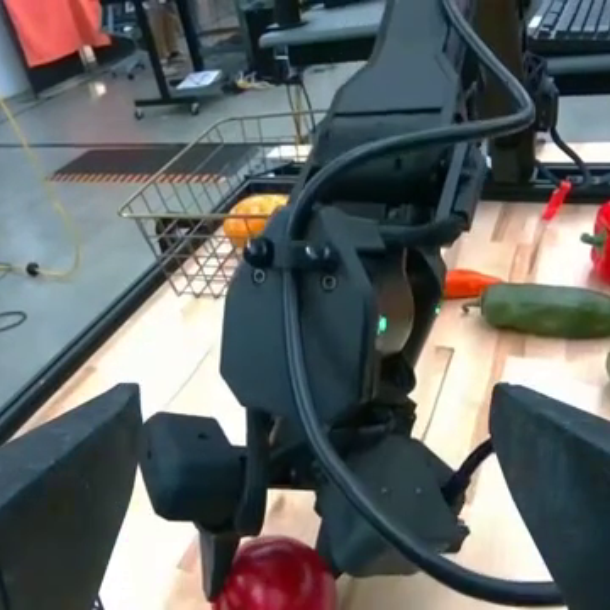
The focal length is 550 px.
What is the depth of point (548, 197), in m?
0.652
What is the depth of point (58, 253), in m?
2.769
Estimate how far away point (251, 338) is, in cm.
20.3
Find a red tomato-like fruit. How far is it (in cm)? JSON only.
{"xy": [282, 578], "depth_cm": 29.0}
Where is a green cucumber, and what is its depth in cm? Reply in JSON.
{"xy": [563, 312], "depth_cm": 46.7}
